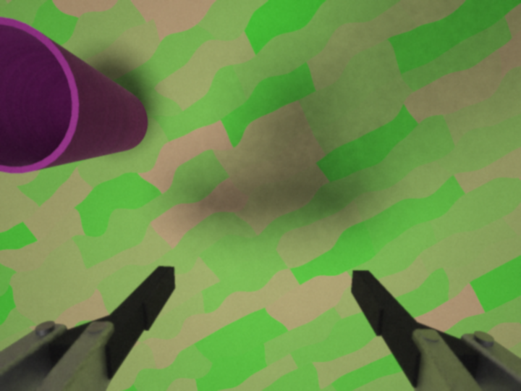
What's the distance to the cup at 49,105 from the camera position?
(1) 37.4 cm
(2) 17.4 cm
(2) 17.4 cm

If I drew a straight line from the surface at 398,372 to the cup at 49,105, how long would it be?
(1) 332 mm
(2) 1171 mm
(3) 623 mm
(1) 332 mm

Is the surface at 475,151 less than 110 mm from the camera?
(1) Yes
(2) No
(2) No

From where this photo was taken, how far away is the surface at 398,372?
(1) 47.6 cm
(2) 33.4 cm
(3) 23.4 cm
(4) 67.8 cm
(3) 23.4 cm

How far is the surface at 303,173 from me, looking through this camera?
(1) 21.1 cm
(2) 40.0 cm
(1) 21.1 cm

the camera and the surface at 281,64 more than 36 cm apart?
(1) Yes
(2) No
(2) No

